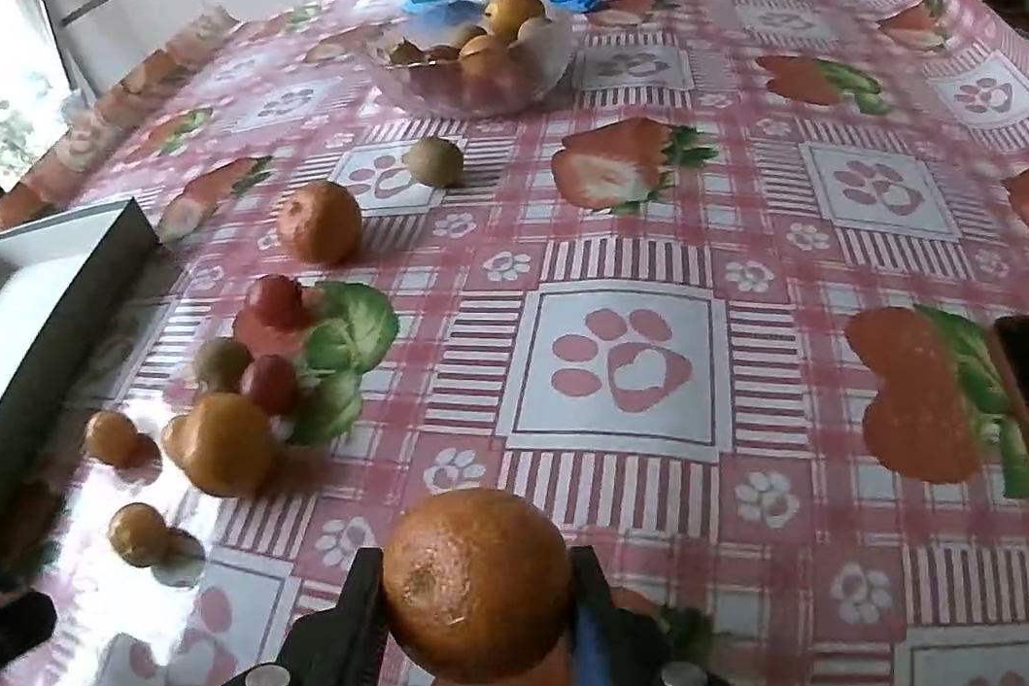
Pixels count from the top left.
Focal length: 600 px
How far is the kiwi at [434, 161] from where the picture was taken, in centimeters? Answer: 26.3
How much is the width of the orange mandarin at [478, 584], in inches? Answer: 1.3
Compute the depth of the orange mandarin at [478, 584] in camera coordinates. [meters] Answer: 0.096
